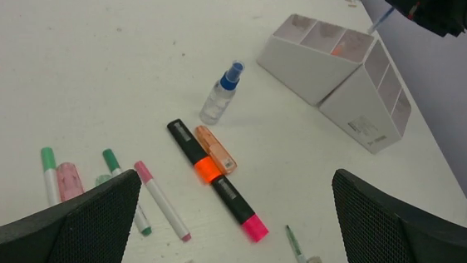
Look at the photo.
**Question:** What's the remaining forward stroke to the pink-tipped highlighter seen at x=151, y=186?
**Answer:** 15.8 cm.

**Question:** By how much should the gripper move forward to bring its tips level with the pink highlighter seen at x=71, y=187?
**Answer:** 13.5 cm.

**Question:** Relative to the gripper, how far over to the left or right is the pink-tipped highlighter seen at x=151, y=186?
**Answer:** 12.0 cm left.

